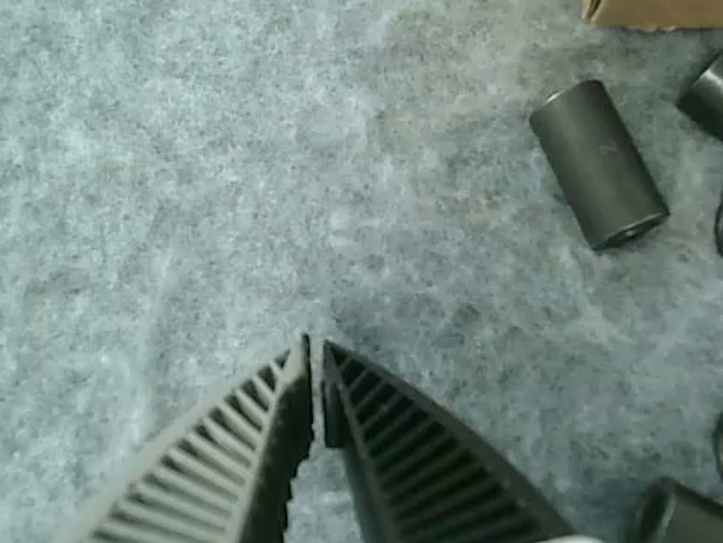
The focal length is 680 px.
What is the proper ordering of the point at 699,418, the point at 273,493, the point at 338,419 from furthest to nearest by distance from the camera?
the point at 699,418, the point at 338,419, the point at 273,493

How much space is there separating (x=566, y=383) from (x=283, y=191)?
82 mm

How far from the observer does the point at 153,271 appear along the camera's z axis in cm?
16.9

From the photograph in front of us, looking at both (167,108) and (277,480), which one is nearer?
(277,480)

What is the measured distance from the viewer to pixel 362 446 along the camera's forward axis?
0.341 ft

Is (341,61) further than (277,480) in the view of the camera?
Yes

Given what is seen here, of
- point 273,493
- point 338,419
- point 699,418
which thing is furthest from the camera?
point 699,418

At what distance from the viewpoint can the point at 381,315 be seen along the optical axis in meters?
0.161

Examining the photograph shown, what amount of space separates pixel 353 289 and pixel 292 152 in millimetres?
38

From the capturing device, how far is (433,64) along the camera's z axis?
172 mm

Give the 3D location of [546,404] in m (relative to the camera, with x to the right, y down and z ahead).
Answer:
(0.042, 0.030, 0.154)

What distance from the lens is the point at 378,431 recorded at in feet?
0.359

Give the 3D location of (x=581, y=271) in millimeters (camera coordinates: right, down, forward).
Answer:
(52, 0, 159)

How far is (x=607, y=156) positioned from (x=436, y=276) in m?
0.047

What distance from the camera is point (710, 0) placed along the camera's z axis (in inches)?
6.25

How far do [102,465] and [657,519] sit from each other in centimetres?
12.2

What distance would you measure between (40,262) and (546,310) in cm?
12.5

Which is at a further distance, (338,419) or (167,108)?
(167,108)

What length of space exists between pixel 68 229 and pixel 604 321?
0.133 metres

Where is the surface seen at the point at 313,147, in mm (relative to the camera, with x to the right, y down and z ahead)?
(-12, -31, 171)

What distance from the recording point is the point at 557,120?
15.4 cm

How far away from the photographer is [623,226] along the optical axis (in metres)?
0.146

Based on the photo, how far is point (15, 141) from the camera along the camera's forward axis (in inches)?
7.13
